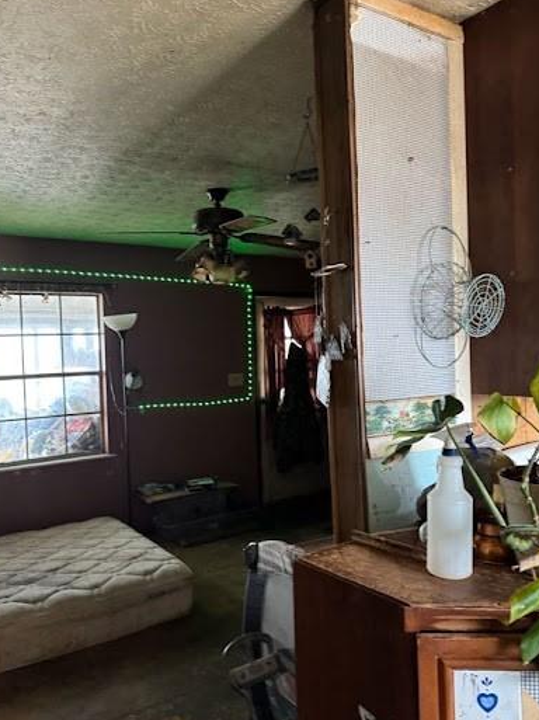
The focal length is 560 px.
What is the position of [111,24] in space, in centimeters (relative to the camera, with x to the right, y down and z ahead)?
(-42, -90, 153)

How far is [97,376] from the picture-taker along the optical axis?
473 centimetres

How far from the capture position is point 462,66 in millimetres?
1619

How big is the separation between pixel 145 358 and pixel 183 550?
1.64m

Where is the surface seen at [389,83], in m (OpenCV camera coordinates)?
(0.32, -0.73, 1.48)

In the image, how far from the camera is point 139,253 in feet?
15.8

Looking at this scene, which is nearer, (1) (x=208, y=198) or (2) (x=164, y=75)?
(2) (x=164, y=75)

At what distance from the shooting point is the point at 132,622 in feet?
10.5

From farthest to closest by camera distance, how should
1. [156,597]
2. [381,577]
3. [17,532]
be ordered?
[17,532] → [156,597] → [381,577]

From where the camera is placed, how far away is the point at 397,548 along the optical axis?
112 cm

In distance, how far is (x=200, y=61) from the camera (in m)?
1.73

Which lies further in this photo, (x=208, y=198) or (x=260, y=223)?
(x=208, y=198)

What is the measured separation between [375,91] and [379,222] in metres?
0.34

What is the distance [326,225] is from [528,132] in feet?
1.89

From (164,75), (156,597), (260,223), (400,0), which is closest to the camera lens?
(400,0)

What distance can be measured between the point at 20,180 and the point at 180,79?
1.49 meters

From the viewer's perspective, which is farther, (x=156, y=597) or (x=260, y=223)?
(x=156, y=597)

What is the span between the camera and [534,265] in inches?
57.2

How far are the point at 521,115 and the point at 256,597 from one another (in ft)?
5.82

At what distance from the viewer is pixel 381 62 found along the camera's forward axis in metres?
1.46

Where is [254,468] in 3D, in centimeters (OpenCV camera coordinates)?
(-14, 106, 547)

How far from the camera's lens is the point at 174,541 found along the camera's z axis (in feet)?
15.2

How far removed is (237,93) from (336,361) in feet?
3.65
